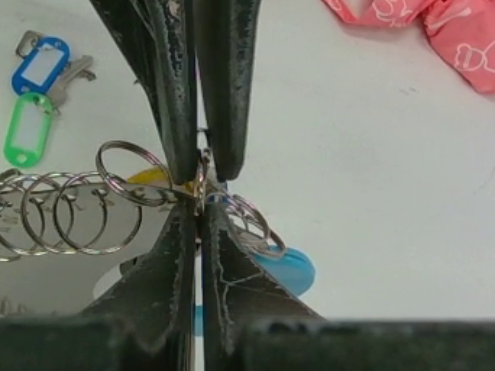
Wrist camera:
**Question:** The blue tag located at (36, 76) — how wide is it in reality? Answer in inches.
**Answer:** 1 inch

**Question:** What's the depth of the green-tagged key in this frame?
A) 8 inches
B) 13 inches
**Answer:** B) 13 inches

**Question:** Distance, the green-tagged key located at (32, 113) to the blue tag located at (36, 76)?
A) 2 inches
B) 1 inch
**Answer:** B) 1 inch

